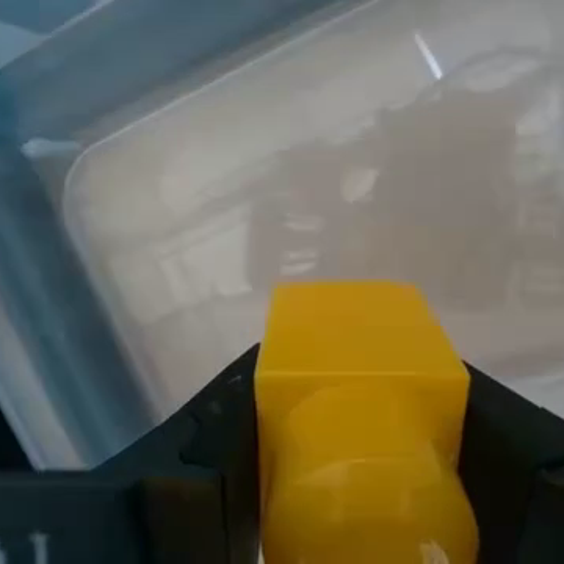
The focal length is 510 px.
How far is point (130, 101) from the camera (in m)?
0.155
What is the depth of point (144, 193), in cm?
16.3
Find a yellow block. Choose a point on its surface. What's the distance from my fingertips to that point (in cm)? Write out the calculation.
Where the fingertips would meet: pixel (341, 375), depth ≈ 11.0 cm
Yellow block: pixel (361, 373), depth ≈ 7.3 cm
Ahead = object depth - fingertip depth = 7.3 - 11.0 = -3.7 cm
Right of the fingertips ≈ 0.0 cm
Down from the fingertips ≈ -0.7 cm
Total distance = sqrt(ahead^2 + right^2 + down^2) = sqrt((-3.7)^2 + 0.0^2 + (-0.7)^2) = 3.8 cm
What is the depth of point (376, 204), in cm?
14.9
